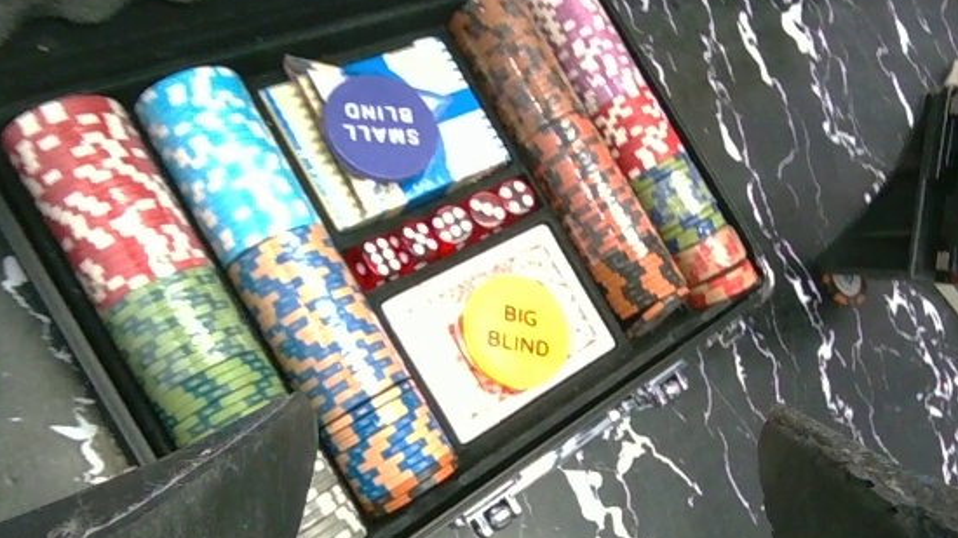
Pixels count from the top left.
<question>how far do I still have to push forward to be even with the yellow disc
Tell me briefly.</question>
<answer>11.9 cm from the fingertips.</answer>
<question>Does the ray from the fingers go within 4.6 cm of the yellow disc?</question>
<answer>no</answer>
